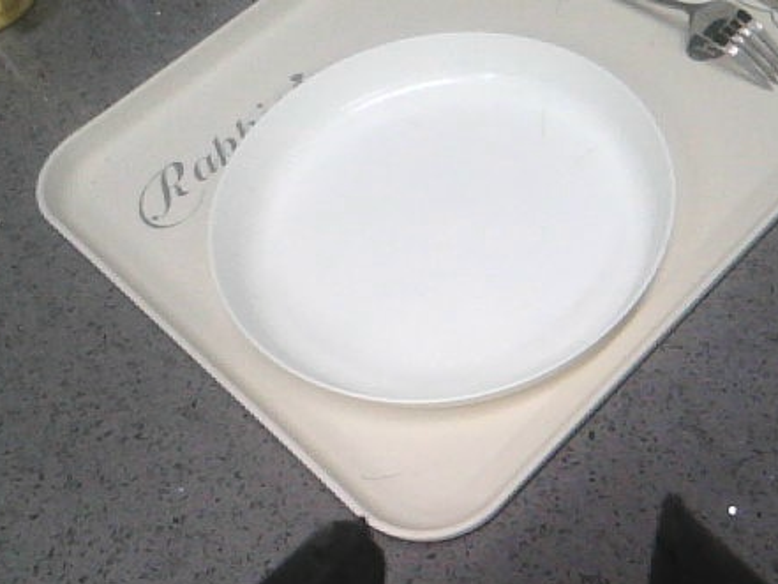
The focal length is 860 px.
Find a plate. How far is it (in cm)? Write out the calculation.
Pixel: (445, 216)
Endpoints: (210, 218), (671, 218)
Apparent span = 671 - 210 = 461 px
True span ≈ 18.4 cm
Distance from the camera = focal length · true span / apparent span = 860 · 18.4 / 461 = 34.3 cm
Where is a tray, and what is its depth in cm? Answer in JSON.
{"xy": [127, 184], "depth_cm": 38.7}
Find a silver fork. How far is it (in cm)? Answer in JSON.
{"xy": [722, 30], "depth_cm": 39.5}
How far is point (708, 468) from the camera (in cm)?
29.8
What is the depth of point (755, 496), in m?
0.292
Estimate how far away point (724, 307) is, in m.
0.328
